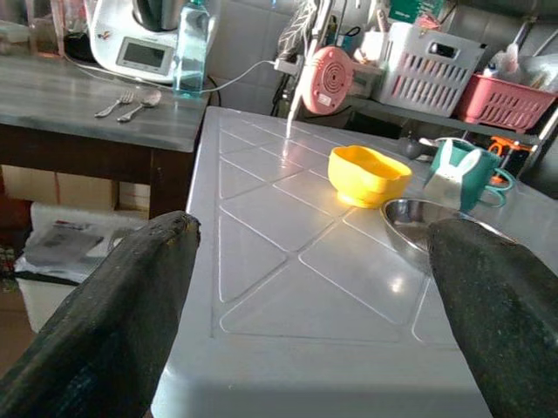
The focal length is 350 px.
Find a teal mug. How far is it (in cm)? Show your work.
Pixel: (471, 170)
Edge pixels: (460, 209), (481, 149)
Size in pixels = sqrt((481 - 460)**2 + (209 - 149)**2) = 64 px
Actual size ~ 8.6 cm
Depth = focal length * actual size / size in pixels = 350 * 8.6 / 64 = 47.0 cm
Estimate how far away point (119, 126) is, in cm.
55.3
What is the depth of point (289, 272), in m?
0.29
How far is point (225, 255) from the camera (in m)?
0.29
